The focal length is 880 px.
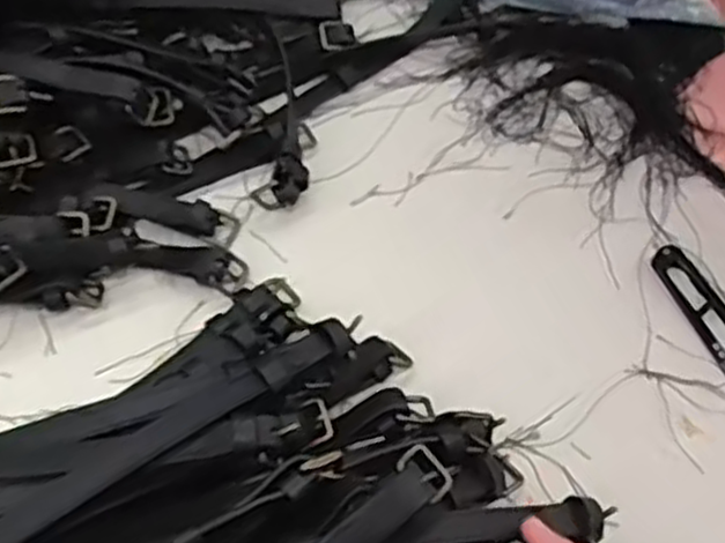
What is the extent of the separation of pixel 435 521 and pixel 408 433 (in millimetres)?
47

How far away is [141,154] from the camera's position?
50.3 centimetres

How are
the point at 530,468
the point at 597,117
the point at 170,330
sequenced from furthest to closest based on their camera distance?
the point at 597,117 > the point at 170,330 > the point at 530,468

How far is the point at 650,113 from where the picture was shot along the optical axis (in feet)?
1.725

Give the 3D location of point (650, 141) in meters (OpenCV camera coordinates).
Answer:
(0.166, -0.075, 0.503)

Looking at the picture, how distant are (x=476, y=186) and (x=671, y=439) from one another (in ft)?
0.577

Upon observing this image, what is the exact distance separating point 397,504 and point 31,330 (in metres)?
0.228

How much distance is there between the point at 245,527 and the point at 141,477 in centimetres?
4.6

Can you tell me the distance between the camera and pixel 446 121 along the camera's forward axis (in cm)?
53.0

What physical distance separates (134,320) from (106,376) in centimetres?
3.2

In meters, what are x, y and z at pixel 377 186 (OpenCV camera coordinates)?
(0.009, -0.049, 0.509)

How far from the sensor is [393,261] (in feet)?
1.599

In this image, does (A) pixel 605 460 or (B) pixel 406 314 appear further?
(B) pixel 406 314

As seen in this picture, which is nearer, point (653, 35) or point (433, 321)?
point (433, 321)

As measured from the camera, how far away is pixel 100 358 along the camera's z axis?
45.2 centimetres

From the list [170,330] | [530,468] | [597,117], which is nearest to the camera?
[530,468]

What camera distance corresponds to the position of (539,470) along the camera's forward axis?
41.4 cm

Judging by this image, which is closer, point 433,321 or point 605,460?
point 605,460

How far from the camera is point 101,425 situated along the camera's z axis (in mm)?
367

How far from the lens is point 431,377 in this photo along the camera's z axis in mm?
447

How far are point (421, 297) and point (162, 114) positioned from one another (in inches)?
7.03

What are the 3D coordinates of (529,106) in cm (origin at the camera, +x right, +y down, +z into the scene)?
(10.0, -9.9, 52.7)

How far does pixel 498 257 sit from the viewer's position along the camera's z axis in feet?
1.597
